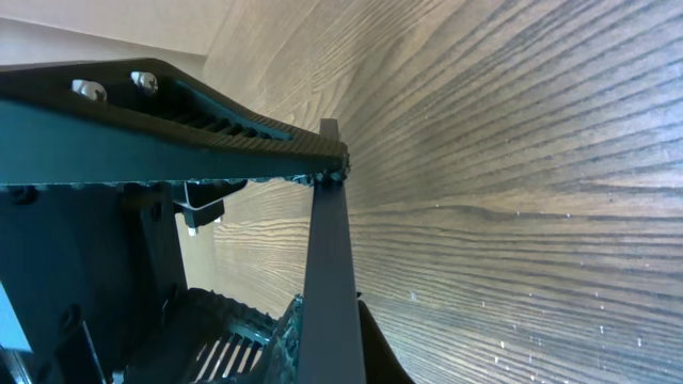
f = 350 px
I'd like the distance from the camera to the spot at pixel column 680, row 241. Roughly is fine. approx. 128 millimeters
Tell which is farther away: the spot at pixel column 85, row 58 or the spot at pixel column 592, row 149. the spot at pixel column 85, row 58
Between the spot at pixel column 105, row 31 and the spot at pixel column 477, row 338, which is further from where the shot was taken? the spot at pixel column 105, row 31
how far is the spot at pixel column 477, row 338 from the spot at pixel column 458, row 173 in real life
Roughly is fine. approx. 100 millimeters
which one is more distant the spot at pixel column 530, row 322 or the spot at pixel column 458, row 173 the spot at pixel column 458, row 173
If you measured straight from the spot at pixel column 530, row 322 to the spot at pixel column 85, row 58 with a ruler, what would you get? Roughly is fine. approx. 855 millimeters
